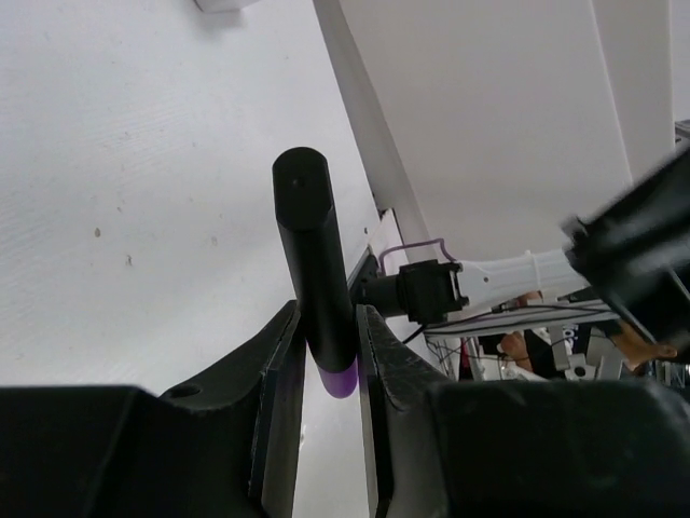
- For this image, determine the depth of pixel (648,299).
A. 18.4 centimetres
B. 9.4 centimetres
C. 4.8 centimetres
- A. 18.4 centimetres
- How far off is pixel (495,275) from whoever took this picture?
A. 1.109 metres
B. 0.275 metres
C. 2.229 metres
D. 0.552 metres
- D. 0.552 metres
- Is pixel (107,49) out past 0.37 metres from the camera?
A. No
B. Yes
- A. No
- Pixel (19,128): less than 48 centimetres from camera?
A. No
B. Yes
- B. Yes
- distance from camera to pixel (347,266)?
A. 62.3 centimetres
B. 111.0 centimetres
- A. 62.3 centimetres
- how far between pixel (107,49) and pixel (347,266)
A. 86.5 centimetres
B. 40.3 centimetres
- B. 40.3 centimetres
